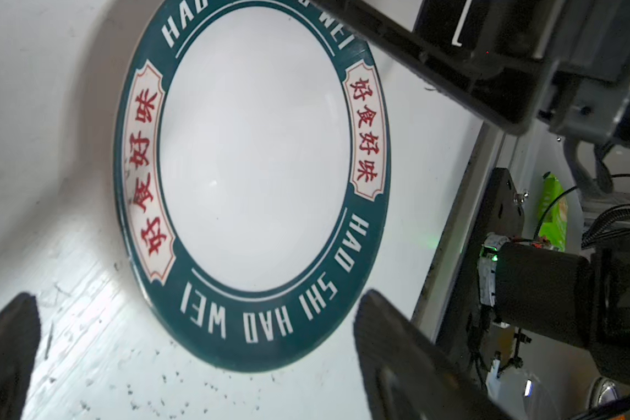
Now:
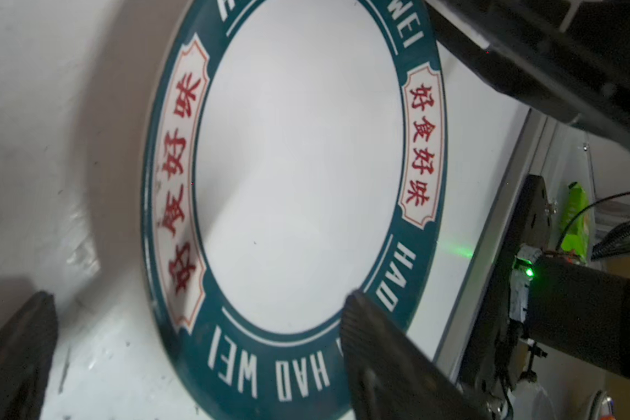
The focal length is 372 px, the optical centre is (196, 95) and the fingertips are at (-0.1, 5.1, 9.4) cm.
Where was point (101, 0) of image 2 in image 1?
[65, 55]
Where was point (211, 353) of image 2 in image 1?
[182, 301]
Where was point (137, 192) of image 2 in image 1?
[110, 178]
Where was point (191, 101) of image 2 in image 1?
[150, 109]
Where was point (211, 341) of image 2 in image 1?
[183, 293]
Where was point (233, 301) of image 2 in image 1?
[202, 264]
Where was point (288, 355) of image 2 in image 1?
[254, 308]
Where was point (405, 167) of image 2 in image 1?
[353, 149]
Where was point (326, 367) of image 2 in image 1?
[290, 319]
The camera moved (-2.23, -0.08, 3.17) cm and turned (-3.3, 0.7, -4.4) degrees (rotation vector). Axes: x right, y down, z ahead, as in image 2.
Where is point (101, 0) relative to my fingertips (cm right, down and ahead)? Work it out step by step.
Same point in image 1: (65, 55)
Lens distortion: small
Corrected for the turn = (65, 55) rotated by (3.3, -0.7, 4.4) degrees = (63, 23)
Parallax in x = 63 - 101 = -38 px
Pixels from centre = 63 - 196 = -133 px
Depth = (focal length * move right - pixels from centre * move ahead) / parallax = (372 * (-2.23) - (-133) * 3.17) / (-38) = (-829.56 - (-421.61)) / (-38) = -407.95 / (-38) = 10.7 cm
Right of the camera = (x - centre x) * depth / focal length = (101 - 196) * 10.7 / 372 = -2.7 cm
Down from the camera = (y - centre y) * depth / focal length = (0 - 95) * 10.7 / 372 = -2.7 cm
From the fingertips = (right, down, depth) - fingertips = (-2.7, -2.7, 10.7) - (-0.1, 5.1, 9.4) = (-2.6, -7.8, 1.3) cm
Between the fingers? no
